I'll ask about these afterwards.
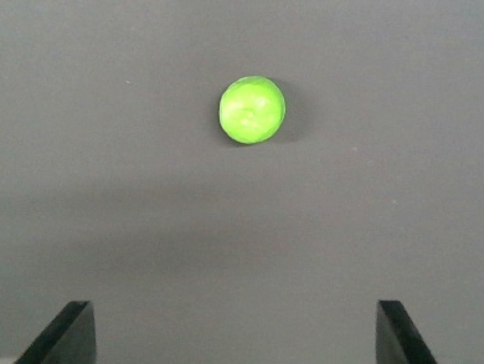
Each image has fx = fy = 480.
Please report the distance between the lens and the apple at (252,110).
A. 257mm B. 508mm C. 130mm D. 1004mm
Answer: B
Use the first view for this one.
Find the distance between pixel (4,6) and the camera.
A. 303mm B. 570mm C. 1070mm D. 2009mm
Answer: B
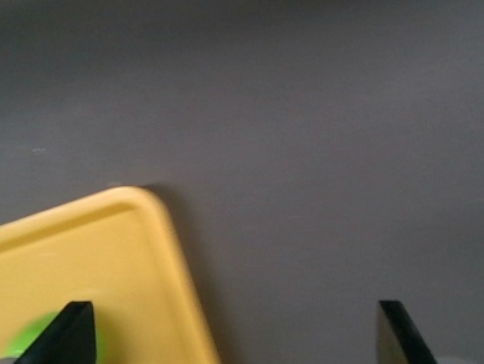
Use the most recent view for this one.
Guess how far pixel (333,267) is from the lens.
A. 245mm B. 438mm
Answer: B
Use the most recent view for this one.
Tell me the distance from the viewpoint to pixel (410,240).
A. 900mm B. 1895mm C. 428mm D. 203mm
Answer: C
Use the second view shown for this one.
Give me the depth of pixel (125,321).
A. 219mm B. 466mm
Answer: B
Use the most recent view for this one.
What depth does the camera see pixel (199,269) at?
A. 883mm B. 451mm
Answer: B
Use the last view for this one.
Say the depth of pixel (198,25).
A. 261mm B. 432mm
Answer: B
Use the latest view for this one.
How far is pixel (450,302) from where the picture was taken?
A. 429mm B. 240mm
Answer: A
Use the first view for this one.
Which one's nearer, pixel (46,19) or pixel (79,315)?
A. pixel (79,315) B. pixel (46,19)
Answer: A
